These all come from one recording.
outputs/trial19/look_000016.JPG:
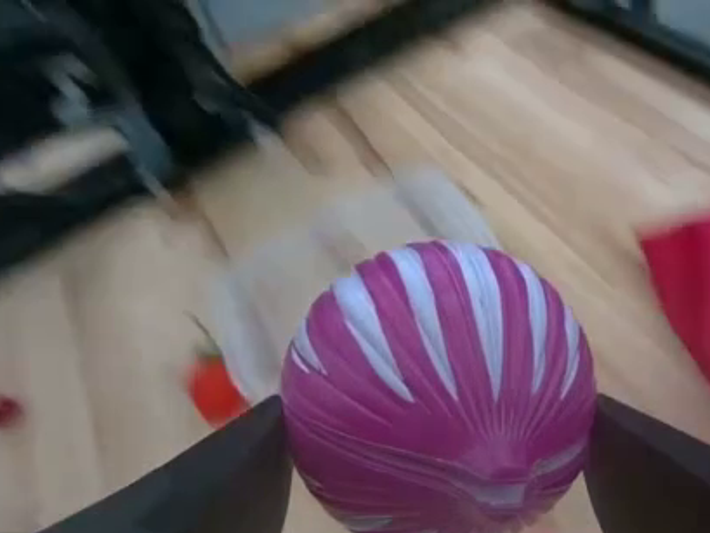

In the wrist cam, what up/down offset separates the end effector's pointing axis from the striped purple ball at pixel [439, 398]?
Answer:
15 millimetres up
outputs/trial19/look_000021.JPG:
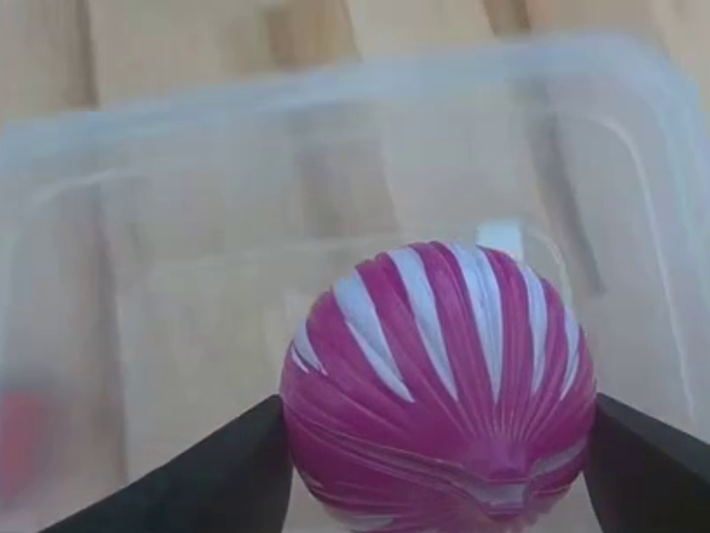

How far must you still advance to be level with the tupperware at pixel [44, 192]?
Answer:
roughly 92 millimetres
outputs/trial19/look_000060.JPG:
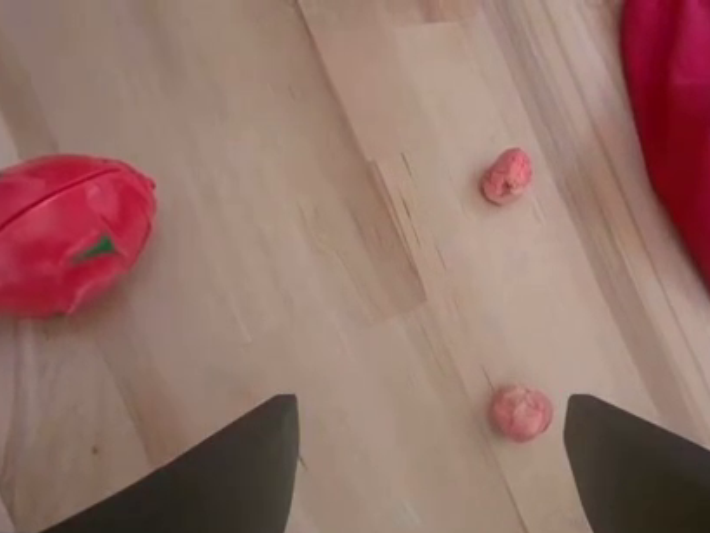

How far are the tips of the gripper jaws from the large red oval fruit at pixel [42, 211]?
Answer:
roughly 136 millimetres
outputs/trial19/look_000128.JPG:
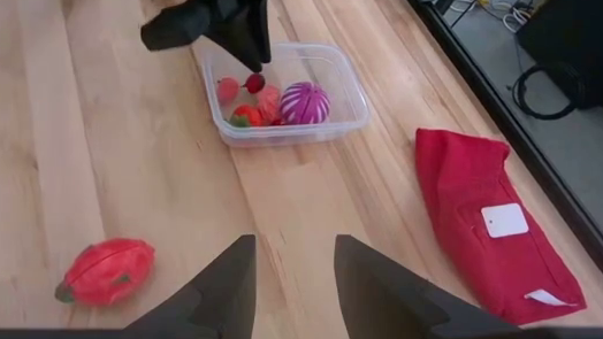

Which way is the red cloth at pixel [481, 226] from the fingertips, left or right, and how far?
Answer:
234 millimetres to the right
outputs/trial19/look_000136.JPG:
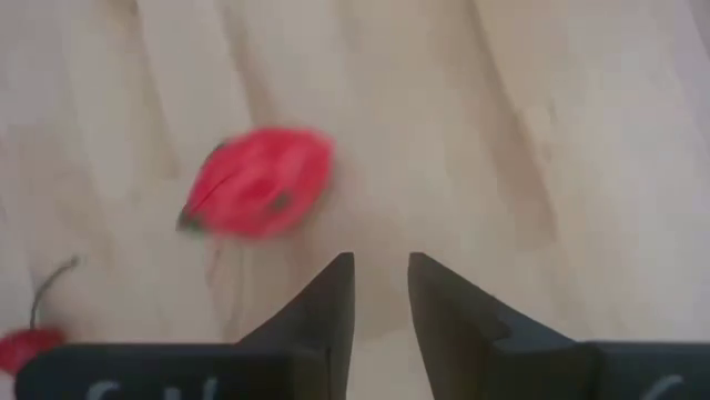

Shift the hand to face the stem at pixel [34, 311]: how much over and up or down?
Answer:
185 millimetres to the left, 69 millimetres down
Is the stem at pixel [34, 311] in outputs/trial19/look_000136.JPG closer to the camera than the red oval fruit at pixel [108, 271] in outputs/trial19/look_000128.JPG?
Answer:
yep
